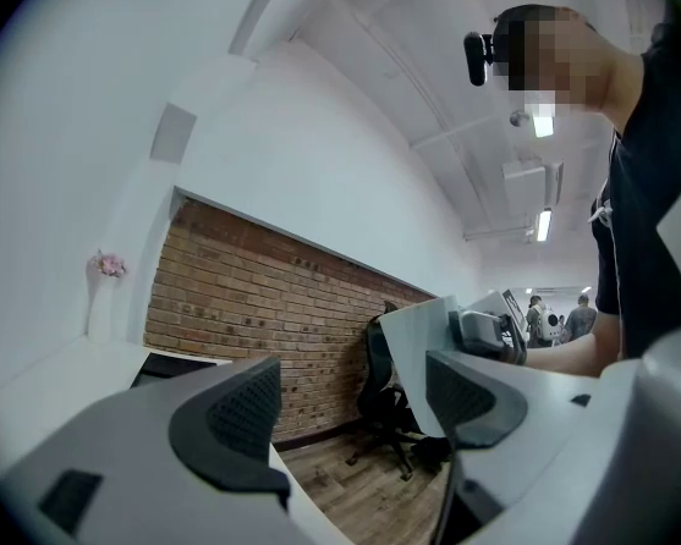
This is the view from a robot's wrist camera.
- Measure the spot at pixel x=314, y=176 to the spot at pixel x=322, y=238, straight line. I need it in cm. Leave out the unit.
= 38.8
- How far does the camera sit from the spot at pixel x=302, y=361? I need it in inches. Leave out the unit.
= 42.7
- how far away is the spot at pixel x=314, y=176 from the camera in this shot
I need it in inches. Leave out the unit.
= 40.9
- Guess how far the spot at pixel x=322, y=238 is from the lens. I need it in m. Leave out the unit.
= 1.064
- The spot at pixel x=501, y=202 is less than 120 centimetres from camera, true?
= No
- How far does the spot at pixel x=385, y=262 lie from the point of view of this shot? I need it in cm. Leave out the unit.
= 144.4
